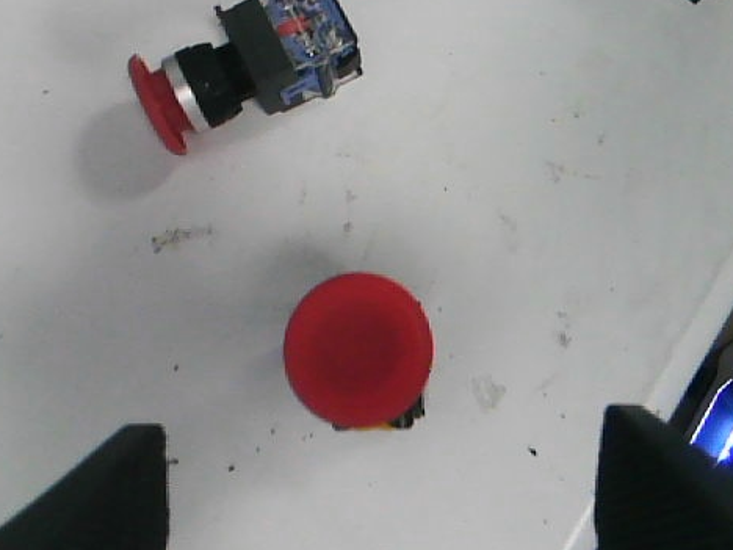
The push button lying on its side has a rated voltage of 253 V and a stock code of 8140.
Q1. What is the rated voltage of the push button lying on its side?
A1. Its rated voltage is 253 V.

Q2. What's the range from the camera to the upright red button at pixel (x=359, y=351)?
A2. 7.7 inches.

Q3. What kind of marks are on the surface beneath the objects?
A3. The surface has scattered dark specks and smudgy scuff marks.

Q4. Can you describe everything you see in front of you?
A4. I see two red push buttons on a pale surface, one facing up towards me and the other lying on its side with its black and blue body showing. Dark gripper fingers reach in from the lower corners. At the right edge there is part of a dark object with a bright blue area.

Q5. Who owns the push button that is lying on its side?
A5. I can't tell from the photo.

